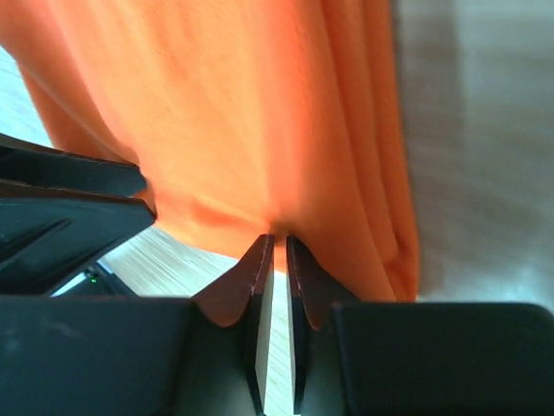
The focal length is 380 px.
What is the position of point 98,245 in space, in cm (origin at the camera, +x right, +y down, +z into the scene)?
(-8.4, 1.8, 17.9)

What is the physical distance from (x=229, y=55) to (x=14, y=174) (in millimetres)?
138

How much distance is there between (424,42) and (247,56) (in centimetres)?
5.5

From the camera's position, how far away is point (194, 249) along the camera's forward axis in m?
0.247

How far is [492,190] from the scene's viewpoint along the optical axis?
8.7cm

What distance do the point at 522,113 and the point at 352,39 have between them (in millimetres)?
40

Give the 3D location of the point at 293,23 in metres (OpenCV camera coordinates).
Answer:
(0.004, -0.045, 0.091)

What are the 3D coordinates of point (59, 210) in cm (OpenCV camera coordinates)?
(-9.3, 0.1, 16.3)

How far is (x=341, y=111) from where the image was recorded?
97mm

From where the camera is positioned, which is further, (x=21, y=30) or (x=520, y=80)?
(x=21, y=30)

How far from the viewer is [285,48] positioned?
9.6 cm

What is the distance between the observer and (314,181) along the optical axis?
111 millimetres

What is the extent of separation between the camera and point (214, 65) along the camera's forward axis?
0.427 ft

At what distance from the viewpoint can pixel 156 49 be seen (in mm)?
148

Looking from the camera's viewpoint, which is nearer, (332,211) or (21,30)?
(332,211)

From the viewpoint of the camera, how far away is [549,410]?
0.029 m

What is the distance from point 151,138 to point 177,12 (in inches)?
2.78

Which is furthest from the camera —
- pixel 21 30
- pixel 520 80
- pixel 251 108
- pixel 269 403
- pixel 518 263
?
pixel 269 403

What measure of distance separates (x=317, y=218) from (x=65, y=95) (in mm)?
187

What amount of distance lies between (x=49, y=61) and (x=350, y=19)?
0.656 ft

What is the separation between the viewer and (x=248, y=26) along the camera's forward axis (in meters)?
0.106

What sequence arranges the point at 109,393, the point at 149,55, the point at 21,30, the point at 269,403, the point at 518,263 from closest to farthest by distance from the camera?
1. the point at 109,393
2. the point at 518,263
3. the point at 149,55
4. the point at 21,30
5. the point at 269,403

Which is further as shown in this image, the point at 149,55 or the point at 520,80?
the point at 149,55
